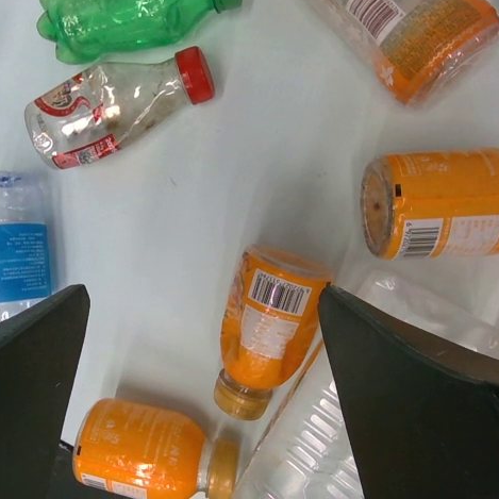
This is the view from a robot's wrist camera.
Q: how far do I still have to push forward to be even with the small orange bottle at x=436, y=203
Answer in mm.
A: 73
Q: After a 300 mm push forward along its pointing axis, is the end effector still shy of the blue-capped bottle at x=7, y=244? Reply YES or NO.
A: NO.
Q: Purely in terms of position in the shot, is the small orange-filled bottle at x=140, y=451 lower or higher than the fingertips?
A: Lower.
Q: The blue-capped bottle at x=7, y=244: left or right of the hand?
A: left
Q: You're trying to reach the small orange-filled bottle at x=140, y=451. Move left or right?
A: left
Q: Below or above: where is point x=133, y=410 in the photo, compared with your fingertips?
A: Below.
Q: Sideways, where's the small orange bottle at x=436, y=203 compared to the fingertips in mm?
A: right by 122
